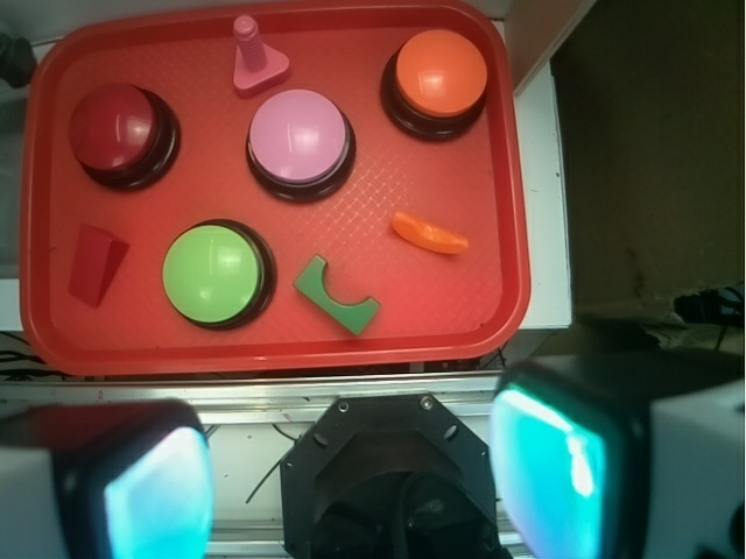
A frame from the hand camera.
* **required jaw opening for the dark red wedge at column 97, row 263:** 3.6 centimeters
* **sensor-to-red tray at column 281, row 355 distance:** 29.5 centimeters
